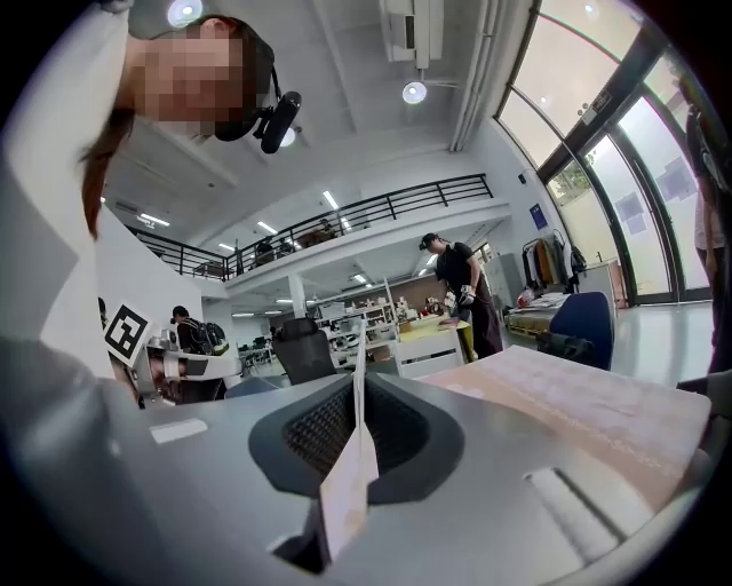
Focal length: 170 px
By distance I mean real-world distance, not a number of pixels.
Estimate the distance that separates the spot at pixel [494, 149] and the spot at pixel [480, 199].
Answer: roughly 4.3 feet
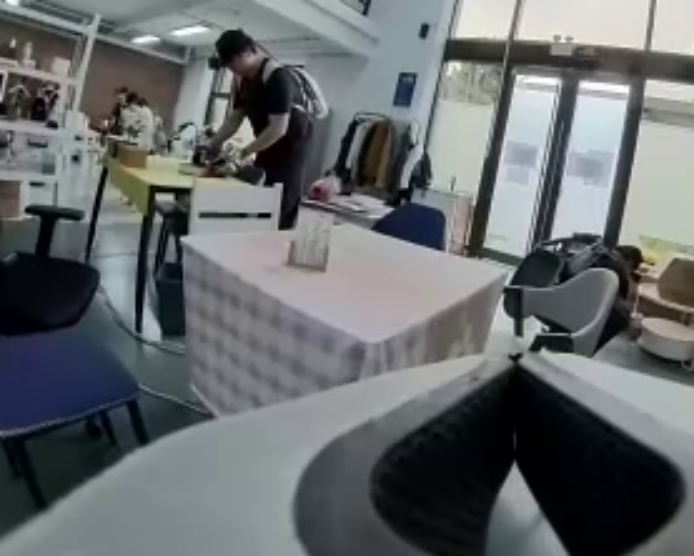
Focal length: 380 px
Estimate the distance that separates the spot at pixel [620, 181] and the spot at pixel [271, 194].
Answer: roughly 11.6 feet
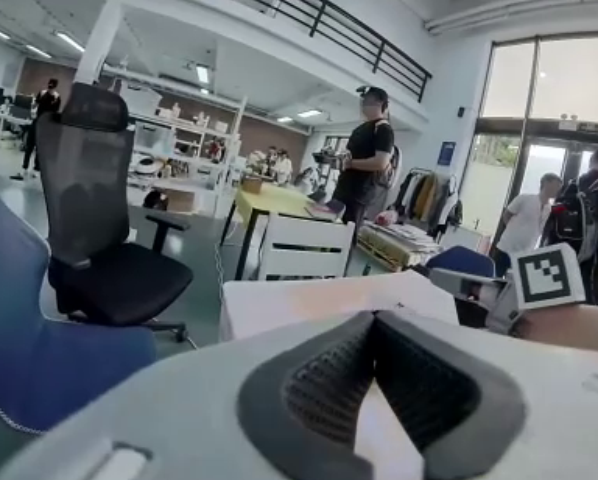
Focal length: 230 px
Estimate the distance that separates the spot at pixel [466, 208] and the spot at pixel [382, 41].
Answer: roughly 11.4 feet
